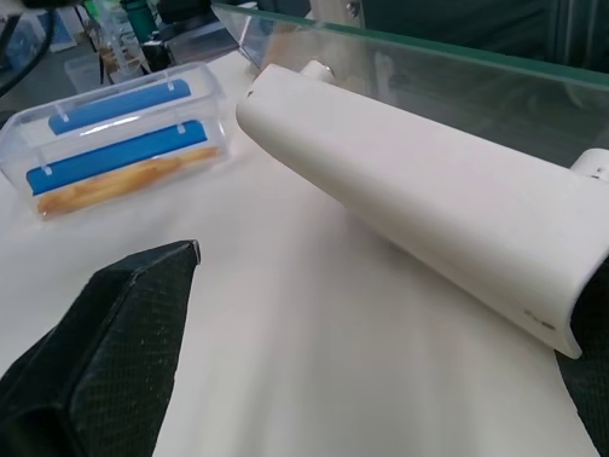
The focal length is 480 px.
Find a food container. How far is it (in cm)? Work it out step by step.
Location: (73, 154)
Edge pixels: (3, 173), (221, 111)
Apparent span = sqrt((221 - 3)**2 + (173 - 111)**2) = 227 px
Physical span ~ 17.4 cm
Distance = focal length * physical span / apparent span = 480 * 17.4 / 227 = 36.8 cm
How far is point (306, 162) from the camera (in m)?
0.150
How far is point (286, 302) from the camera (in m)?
0.261
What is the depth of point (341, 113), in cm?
14.7
